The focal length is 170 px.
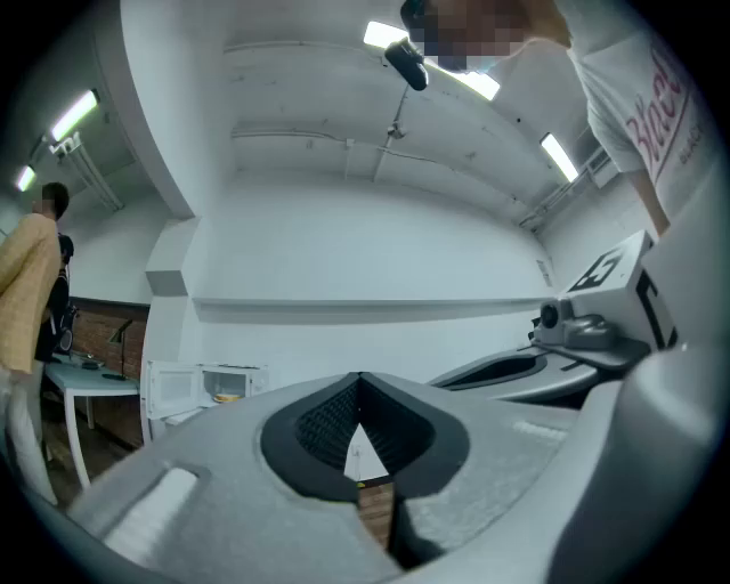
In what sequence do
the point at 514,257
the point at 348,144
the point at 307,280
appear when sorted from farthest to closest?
the point at 514,257 > the point at 348,144 > the point at 307,280

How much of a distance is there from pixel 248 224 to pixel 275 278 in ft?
2.188

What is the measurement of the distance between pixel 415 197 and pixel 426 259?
3.311ft

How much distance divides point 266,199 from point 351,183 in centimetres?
101.2

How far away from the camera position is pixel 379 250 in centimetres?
159.1

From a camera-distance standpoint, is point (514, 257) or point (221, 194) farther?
point (514, 257)

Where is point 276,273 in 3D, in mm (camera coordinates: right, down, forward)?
(-688, -135, 1270)

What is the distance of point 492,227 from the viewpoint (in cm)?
240.1

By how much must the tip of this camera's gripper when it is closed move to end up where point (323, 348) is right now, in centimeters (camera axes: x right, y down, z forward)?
(-32.5, 40.4, 118.1)

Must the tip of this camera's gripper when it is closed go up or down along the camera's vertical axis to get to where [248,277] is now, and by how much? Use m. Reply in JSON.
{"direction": "up", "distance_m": 0.152}

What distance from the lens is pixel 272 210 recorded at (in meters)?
1.487

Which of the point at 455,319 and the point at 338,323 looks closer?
the point at 338,323

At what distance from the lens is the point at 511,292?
1908 mm

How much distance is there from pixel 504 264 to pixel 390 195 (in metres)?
1.910

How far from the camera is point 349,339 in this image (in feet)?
4.481

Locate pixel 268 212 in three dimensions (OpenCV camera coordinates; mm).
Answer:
(-923, -754, 1465)

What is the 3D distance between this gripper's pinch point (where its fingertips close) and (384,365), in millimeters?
1369

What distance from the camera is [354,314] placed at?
1452mm

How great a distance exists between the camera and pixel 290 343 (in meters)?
1.245

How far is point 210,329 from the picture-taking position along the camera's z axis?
3.665 ft

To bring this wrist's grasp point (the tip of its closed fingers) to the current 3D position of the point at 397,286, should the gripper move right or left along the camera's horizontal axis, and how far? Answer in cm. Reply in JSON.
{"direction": "right", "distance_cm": 28.5}

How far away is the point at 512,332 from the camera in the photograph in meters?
1.818

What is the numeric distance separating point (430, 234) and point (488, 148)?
1724 mm

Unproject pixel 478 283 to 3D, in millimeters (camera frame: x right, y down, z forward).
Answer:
(1325, -79, 1778)

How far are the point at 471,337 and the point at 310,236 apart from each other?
191.1cm

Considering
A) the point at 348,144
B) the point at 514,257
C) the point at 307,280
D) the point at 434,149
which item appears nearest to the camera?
the point at 307,280

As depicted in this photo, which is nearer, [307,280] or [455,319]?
[307,280]
